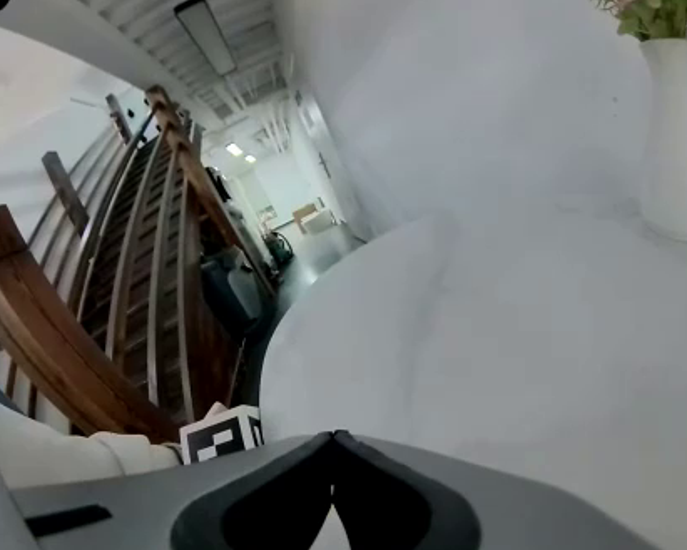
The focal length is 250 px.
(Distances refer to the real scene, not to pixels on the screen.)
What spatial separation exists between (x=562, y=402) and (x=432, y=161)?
0.954 meters

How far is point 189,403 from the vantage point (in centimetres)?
91.9

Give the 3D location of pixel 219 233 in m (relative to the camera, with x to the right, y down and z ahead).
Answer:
(-1.145, -0.410, 2.218)

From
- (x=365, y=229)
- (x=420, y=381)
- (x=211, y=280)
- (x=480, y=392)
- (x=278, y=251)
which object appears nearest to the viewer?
(x=480, y=392)

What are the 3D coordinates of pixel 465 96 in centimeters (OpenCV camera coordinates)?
(31.7, -47.8, 57.2)

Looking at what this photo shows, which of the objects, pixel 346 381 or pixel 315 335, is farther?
pixel 315 335

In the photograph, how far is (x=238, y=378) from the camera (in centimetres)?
140.8

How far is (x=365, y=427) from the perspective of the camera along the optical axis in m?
0.152

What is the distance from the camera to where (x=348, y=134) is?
165.8 centimetres

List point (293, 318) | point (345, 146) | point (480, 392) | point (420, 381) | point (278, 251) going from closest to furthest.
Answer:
point (480, 392) → point (420, 381) → point (293, 318) → point (345, 146) → point (278, 251)

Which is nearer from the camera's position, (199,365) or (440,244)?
(440,244)

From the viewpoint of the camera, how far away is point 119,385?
51.7 centimetres

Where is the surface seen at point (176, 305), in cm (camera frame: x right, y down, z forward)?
(-93.5, 14.7, 124.7)

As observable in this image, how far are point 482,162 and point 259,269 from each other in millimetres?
2202

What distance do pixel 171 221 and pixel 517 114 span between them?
2057mm

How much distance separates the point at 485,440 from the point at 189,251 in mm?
1865

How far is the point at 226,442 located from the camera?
0.157 m

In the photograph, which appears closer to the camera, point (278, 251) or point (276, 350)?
point (276, 350)

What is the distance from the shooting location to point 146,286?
1.436 m

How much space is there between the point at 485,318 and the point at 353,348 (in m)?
0.121

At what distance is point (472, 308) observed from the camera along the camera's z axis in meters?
0.211

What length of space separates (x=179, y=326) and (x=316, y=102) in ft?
6.621

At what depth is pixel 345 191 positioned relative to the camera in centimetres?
261.5
